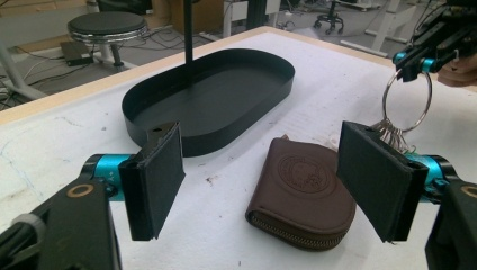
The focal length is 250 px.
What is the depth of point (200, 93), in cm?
38.1
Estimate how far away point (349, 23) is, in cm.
301.7
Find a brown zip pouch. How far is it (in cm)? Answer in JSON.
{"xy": [302, 195], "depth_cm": 21.0}
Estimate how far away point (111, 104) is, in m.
0.35
